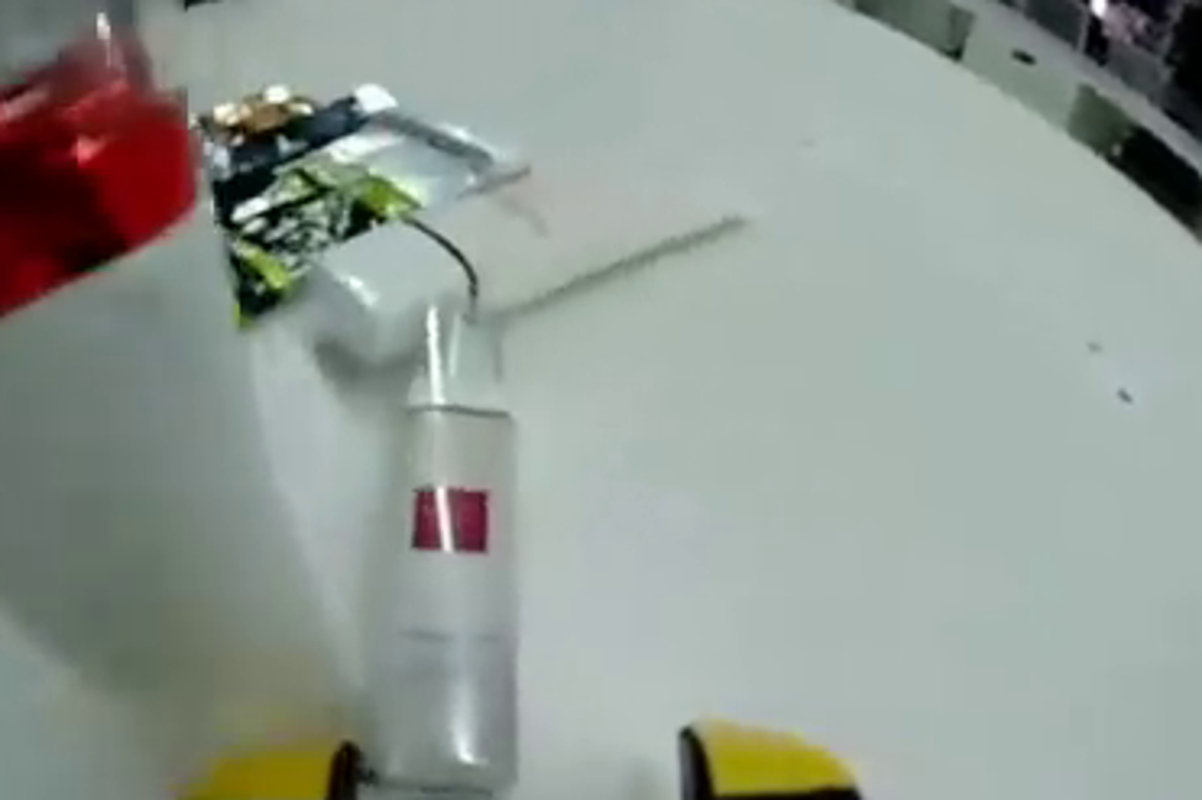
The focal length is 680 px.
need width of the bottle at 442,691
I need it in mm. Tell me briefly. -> 24 mm wide.
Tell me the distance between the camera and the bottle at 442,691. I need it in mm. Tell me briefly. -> 115 mm.
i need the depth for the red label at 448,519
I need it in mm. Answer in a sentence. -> That's 133 mm.
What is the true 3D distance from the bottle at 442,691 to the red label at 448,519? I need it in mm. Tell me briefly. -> Approximately 34 mm.
